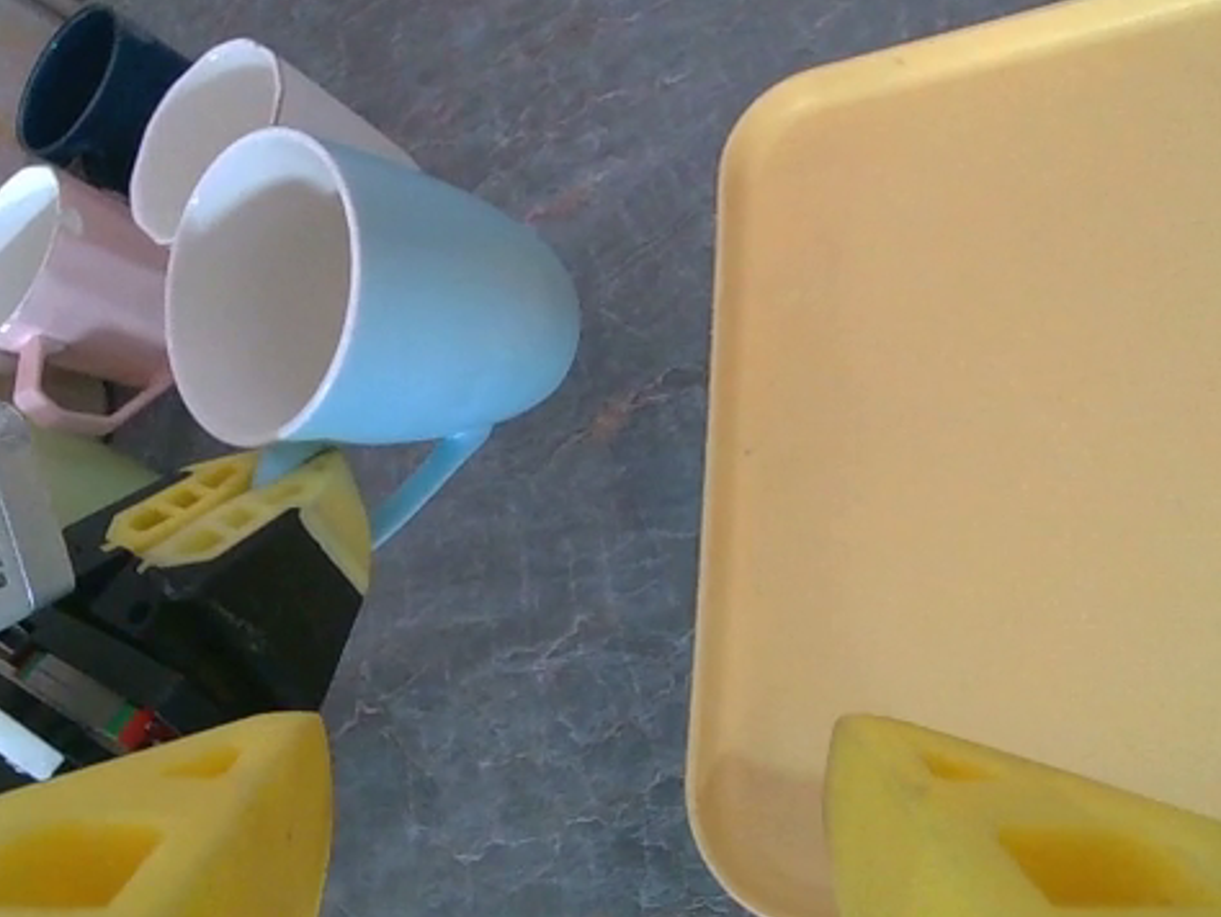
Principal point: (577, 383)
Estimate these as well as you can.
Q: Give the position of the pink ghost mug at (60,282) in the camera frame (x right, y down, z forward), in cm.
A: (-21.7, -4.3, 42.1)
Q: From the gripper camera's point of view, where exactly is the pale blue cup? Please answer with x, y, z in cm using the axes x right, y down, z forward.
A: (-5.3, -1.9, 23.6)
